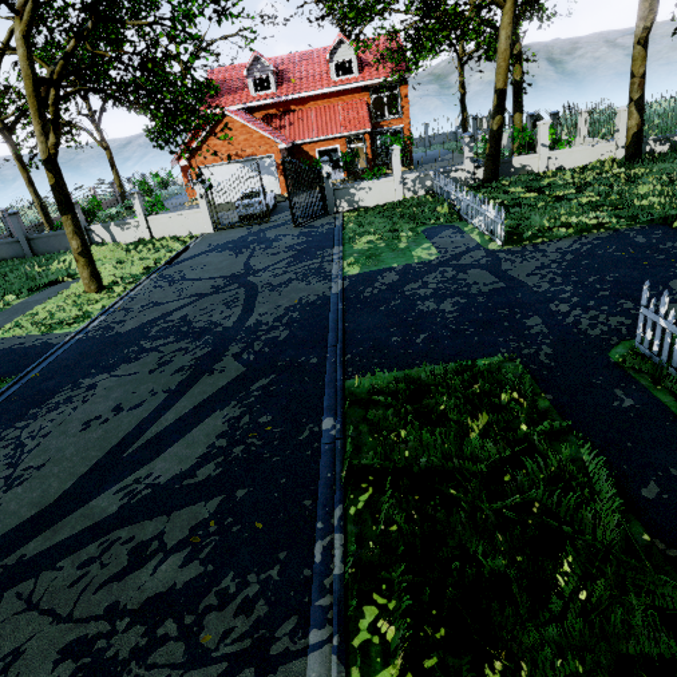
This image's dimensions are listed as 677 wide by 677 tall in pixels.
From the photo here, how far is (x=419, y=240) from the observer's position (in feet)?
45.5

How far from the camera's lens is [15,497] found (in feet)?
19.1

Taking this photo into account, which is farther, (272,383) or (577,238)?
(577,238)

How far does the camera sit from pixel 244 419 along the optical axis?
6685mm

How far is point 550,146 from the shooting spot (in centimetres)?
2032

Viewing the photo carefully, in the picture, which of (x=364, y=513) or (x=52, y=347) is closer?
(x=364, y=513)

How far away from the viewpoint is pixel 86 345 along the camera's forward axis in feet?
33.5

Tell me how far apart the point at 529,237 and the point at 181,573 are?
11576 mm

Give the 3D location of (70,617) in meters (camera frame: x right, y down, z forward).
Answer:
(-2.61, 2.68, 4.22)

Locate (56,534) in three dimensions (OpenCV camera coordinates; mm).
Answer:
(-3385, 2324, 5139)

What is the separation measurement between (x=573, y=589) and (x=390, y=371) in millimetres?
3935

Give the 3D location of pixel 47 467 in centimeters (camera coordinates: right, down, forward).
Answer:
(-432, 189, 628)

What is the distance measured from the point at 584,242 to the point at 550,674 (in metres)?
10.1

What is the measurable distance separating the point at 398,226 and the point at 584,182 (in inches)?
286

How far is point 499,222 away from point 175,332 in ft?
29.4

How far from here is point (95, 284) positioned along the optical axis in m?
13.8

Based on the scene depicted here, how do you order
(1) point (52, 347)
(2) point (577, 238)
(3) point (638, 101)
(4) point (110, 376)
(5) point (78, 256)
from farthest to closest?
(3) point (638, 101) > (5) point (78, 256) > (2) point (577, 238) > (1) point (52, 347) > (4) point (110, 376)

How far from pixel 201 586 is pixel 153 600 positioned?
18.5 inches

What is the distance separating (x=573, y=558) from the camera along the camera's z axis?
155 inches

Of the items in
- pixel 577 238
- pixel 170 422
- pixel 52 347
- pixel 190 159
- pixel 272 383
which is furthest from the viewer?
pixel 190 159

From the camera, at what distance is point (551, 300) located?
8.55 meters

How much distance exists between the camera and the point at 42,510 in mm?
5519
